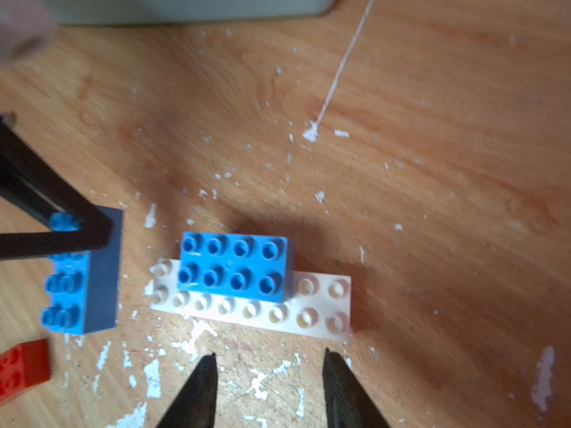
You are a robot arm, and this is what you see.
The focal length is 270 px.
So in this frame, is the blue brick at <228, 264> off to the left or the right of the gripper?

Left

How should the gripper move laterally to line up with the white lego brick at <313, 314>: to the right or to the left?

Right

